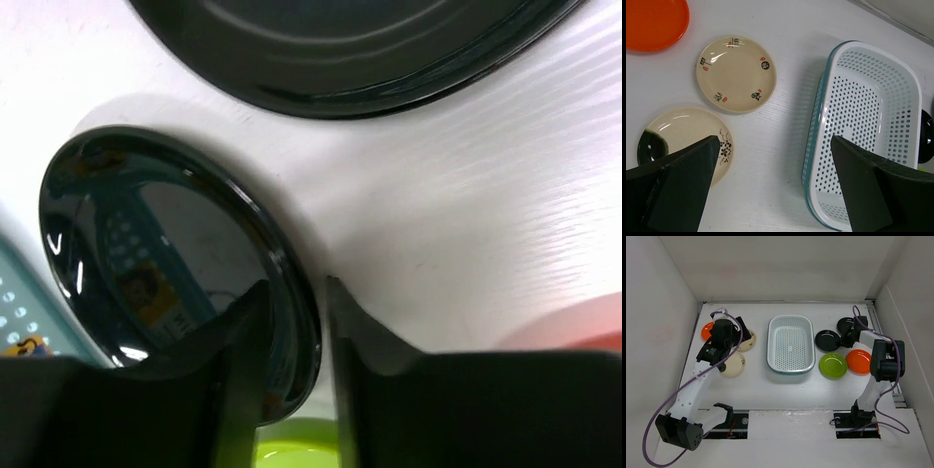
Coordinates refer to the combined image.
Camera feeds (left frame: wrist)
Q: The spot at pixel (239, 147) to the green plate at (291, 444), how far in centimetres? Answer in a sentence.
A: As the crow flies, the spot at pixel (239, 147) to the green plate at (291, 444) is 14.0 cm.
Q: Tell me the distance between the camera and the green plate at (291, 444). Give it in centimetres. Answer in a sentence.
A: The image puts the green plate at (291, 444) at a depth of 18.3 cm.
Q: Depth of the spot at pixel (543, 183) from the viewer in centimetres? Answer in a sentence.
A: In this image, the depth of the spot at pixel (543, 183) is roughly 10.7 cm.
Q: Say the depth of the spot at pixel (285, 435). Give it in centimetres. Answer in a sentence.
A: The spot at pixel (285, 435) lies at roughly 18.7 cm from the camera.
